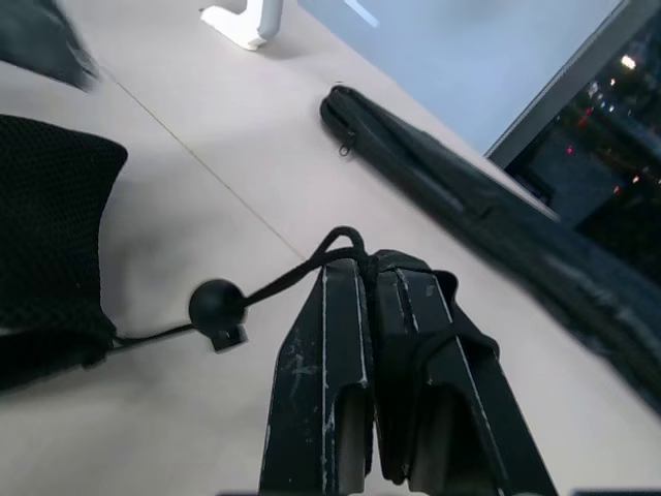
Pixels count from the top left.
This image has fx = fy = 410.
<question>What distance is point 120,346 from the camera at? Give it in millimetres. Reply in plain English.</question>
<answer>Looks like 175 mm.</answer>
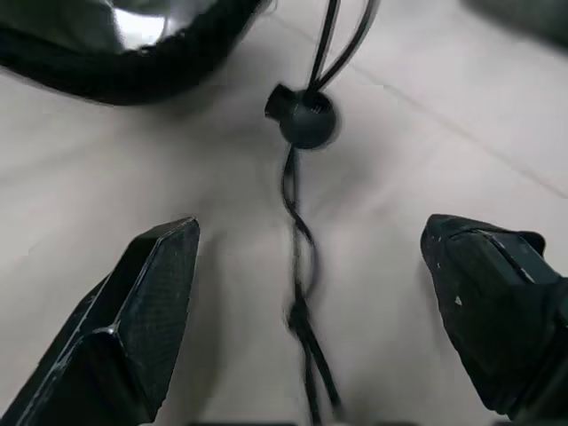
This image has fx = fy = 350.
<question>What distance is the round toggle seen at 307,114 from the camera at? Give it in millimetres. Reply in plain English.</question>
<answer>Looks like 107 mm.</answer>
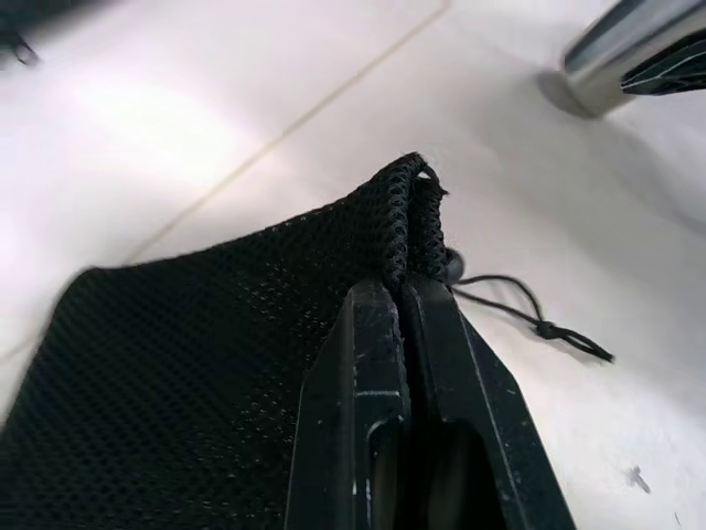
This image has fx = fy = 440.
<question>What distance is the metal cup seen at 611,55 from the camera at? Give it in millimetres. Reply in plain English.</question>
<answer>Looks like 219 mm.</answer>
